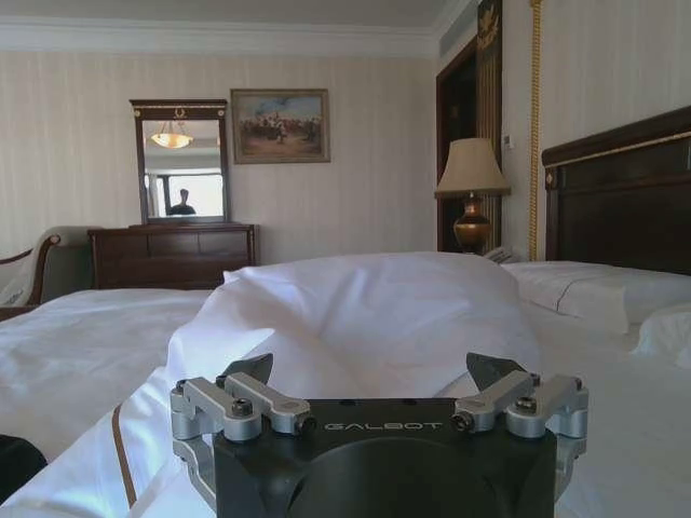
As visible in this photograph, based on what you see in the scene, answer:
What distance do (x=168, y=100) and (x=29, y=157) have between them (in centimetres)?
119.5

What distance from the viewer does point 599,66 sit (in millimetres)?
1736

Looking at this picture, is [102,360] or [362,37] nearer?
[102,360]

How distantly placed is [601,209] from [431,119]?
2.300 meters

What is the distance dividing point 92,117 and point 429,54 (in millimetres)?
2842

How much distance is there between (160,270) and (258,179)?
1.099 m

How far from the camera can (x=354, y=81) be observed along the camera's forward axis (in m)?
3.620

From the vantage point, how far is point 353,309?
1.719 ft

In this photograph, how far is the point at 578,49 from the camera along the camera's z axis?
1866 millimetres

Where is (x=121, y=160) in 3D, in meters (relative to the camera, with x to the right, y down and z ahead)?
(-1.841, -0.852, 3.444)

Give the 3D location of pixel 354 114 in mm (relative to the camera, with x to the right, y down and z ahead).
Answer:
(61, -1286, 3646)

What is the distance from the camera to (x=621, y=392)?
71.8 centimetres

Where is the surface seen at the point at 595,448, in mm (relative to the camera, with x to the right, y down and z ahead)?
(319, 237, 543)

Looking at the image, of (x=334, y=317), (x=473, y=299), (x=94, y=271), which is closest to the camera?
(x=334, y=317)

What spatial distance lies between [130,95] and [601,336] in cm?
369.2

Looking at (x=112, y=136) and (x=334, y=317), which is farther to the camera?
(x=112, y=136)

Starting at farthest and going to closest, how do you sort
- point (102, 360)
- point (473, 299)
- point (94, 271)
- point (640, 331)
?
point (94, 271), point (640, 331), point (102, 360), point (473, 299)

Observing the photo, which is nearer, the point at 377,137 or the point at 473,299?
the point at 473,299

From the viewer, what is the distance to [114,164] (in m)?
3.441

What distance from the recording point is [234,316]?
345 mm

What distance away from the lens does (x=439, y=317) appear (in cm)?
55.5

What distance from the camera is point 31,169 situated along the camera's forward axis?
3.366 metres

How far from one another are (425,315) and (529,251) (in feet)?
6.487
